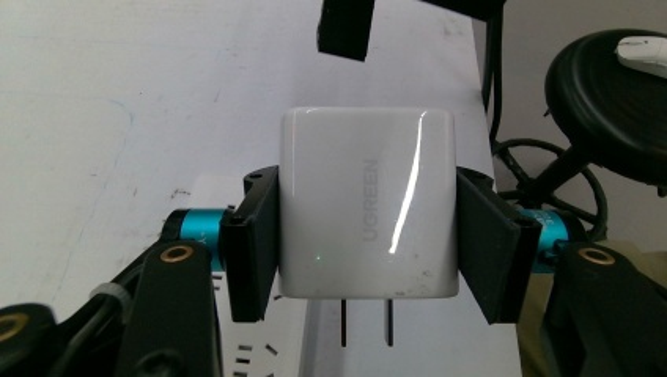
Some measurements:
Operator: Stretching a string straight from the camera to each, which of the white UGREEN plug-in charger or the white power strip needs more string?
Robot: The white power strip
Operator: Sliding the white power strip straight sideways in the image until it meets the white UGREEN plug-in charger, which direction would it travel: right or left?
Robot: Right
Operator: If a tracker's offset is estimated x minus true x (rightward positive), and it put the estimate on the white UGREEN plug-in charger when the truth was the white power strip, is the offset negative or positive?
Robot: Positive
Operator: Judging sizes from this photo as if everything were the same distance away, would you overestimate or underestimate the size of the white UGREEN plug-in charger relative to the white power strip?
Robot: Overestimate
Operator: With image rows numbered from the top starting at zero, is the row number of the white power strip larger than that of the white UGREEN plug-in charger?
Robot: Yes
